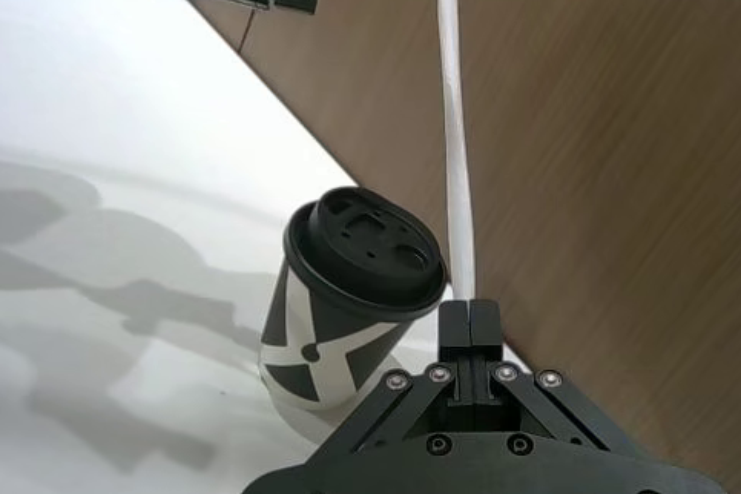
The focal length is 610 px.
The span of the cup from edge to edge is 78mm.
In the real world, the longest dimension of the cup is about 123mm.
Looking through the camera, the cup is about 288mm away.
